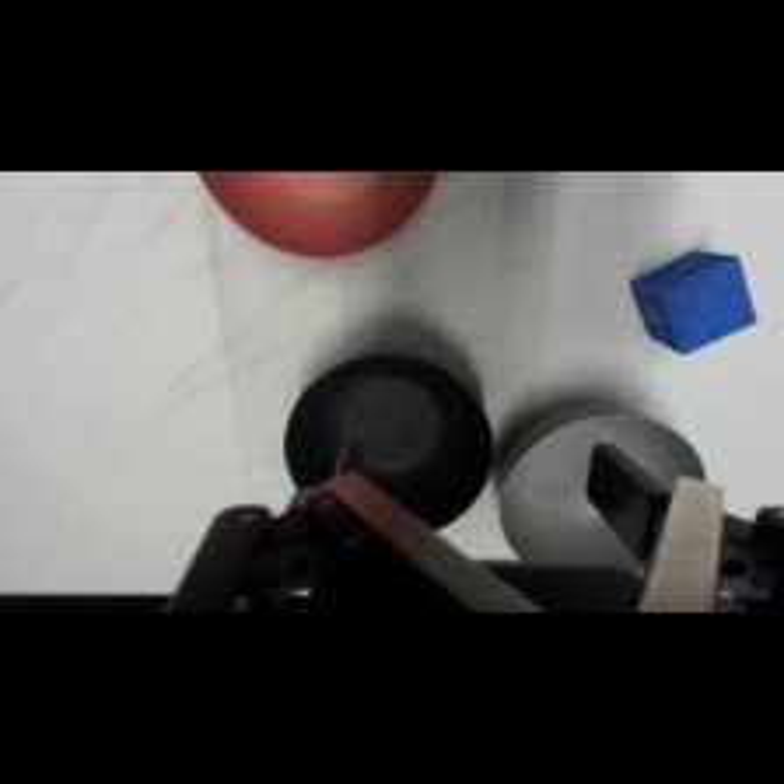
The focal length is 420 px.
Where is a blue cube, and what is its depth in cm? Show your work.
Pixel: (694, 299)
Edges: (678, 261), (713, 341)
Size in the image = √((713 - 678)² + (341 - 261)²) = 87 px
True size ≈ 6.7 cm
Depth = focal length × true size / size in the image = 420 × 6.7 / 87 = 32.3 cm
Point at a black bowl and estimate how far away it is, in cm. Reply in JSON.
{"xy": [386, 439], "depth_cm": 41.0}
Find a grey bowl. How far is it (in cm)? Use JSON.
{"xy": [568, 470], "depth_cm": 41.4}
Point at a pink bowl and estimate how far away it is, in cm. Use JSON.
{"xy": [316, 208], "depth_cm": 33.4}
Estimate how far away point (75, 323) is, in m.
0.382
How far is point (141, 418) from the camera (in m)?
0.415
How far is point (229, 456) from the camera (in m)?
0.427
